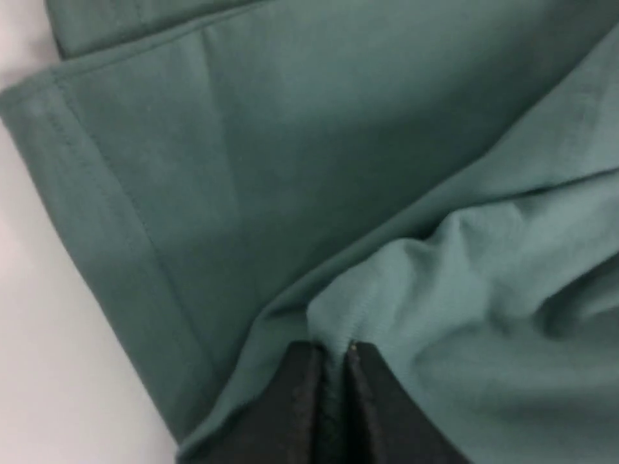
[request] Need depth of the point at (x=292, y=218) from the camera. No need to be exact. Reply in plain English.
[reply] It's about 18 cm away.
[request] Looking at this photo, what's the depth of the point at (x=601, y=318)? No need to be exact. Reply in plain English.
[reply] The depth is 18 cm.
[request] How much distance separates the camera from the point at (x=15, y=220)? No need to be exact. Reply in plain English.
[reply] The point at (x=15, y=220) sits about 17 cm away.
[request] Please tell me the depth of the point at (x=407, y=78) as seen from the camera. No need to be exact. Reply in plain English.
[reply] Estimated at 17 cm.
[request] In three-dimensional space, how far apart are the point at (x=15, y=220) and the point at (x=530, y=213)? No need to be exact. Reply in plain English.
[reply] roughly 15 cm
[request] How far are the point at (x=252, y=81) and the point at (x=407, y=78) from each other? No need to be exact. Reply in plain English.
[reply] 5 cm or so.
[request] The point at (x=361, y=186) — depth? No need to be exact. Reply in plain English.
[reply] 18 cm from the camera.
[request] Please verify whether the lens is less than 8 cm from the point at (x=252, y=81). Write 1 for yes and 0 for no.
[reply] 0
